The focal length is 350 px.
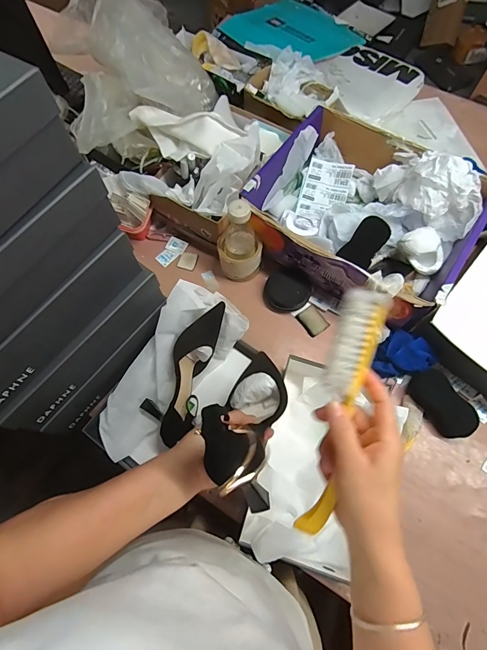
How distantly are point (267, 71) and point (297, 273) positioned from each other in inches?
21.58

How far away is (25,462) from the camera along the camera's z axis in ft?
4.043

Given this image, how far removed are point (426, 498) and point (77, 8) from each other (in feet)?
3.736

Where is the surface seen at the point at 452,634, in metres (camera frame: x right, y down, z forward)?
(0.315, 0.466, 0.526)

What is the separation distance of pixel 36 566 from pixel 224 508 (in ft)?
1.140

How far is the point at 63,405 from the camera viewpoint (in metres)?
0.566

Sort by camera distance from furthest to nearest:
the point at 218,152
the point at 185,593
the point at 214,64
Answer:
the point at 214,64 > the point at 218,152 > the point at 185,593

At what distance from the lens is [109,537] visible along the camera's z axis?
33.2 cm

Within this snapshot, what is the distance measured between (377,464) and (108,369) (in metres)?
0.472

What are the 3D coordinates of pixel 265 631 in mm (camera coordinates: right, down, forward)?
(21, 289, 329)

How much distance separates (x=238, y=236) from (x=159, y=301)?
207 millimetres

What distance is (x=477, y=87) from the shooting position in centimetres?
179.3

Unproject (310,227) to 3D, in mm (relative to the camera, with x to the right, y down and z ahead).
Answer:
(141, -204, 733)

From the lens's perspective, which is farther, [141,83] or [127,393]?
[141,83]

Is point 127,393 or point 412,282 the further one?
point 412,282

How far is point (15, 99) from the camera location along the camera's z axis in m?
0.284

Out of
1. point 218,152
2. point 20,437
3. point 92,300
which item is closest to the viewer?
point 92,300

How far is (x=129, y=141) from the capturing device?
70.3cm

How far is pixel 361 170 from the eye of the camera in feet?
2.551

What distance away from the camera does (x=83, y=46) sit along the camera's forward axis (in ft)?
2.396

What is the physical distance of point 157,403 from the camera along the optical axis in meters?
0.648

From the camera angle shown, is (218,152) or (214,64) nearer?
(218,152)

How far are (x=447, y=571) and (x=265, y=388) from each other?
1.441ft
